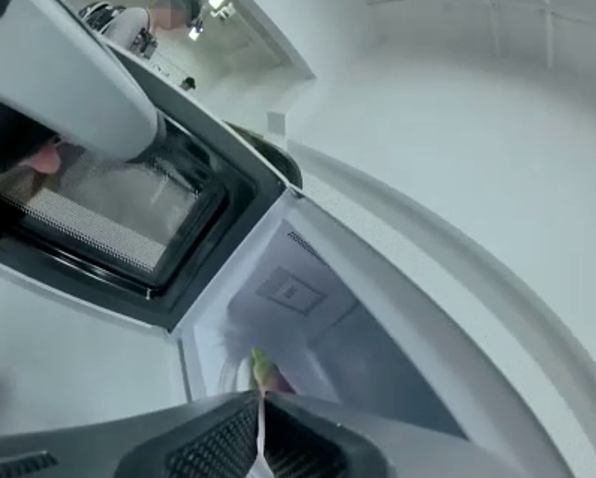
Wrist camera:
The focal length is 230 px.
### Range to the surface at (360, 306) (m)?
That's 0.414 meters.

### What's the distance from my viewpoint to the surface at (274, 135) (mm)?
The surface at (274, 135) sits about 2478 millimeters away.

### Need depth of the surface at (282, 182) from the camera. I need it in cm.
Looks like 23.3 centimeters.

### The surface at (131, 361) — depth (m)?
Somewhere near 0.194 meters.

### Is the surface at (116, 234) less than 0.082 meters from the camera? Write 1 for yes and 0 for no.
0

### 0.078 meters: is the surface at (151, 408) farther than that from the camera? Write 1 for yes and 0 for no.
1

